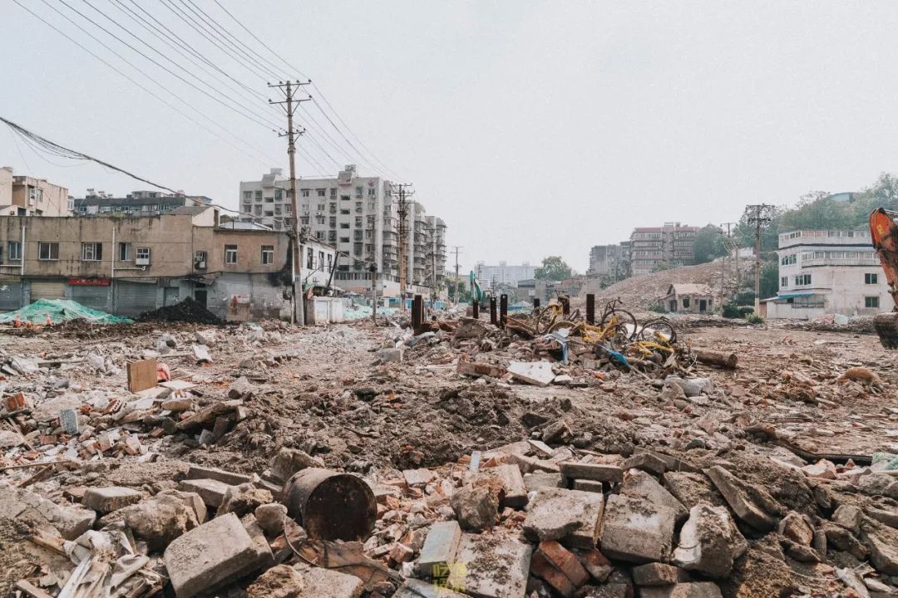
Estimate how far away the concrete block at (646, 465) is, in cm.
375.0
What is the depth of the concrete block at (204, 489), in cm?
370.7
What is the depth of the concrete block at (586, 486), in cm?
357.0
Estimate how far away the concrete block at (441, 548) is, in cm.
295.7
